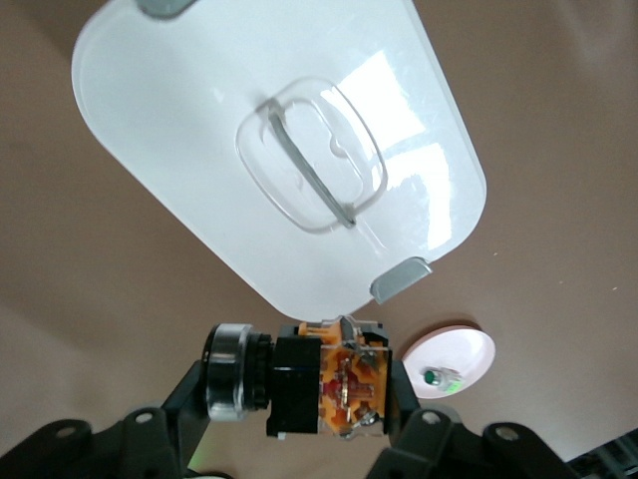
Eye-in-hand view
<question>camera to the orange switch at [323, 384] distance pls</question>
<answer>5.4 inches</answer>
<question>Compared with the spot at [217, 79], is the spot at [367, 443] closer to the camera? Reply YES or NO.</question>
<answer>NO</answer>
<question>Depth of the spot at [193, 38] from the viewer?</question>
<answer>9.8 inches</answer>
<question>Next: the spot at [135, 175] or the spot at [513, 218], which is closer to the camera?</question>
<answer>the spot at [135, 175]</answer>
